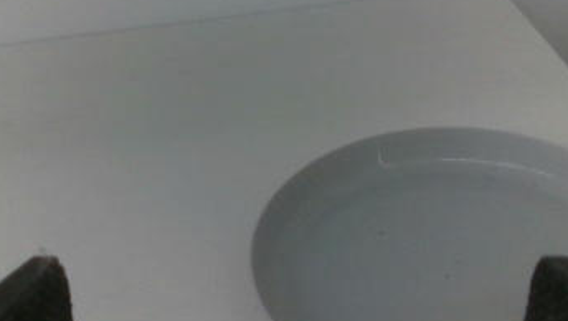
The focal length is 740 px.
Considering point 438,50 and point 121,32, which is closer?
point 438,50

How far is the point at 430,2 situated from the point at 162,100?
24.8cm

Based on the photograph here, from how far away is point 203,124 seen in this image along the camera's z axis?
0.487m

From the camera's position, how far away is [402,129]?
0.424 metres

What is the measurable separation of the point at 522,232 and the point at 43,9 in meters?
0.418

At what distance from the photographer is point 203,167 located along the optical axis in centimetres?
44.7

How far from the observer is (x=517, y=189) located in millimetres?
405

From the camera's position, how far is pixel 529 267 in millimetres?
357

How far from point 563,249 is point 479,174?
6.7cm

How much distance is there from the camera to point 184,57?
22.57 inches

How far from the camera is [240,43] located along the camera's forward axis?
585 mm

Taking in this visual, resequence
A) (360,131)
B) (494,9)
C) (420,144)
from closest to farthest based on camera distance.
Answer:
(420,144) → (360,131) → (494,9)

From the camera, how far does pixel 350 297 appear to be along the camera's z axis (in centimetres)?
35.0

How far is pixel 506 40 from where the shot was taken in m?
0.553

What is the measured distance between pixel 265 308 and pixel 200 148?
160 mm

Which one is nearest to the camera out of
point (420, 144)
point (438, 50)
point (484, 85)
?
point (420, 144)

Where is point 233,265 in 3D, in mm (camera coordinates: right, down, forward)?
(-25, 52, 374)

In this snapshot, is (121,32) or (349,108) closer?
(349,108)

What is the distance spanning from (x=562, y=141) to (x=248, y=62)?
0.230 metres

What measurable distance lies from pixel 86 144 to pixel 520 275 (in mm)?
275

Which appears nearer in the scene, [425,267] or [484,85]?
[425,267]

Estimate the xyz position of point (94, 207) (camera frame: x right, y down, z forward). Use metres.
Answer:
(-0.108, 0.027, 0.422)

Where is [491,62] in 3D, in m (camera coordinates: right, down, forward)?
(0.145, -0.069, 0.528)
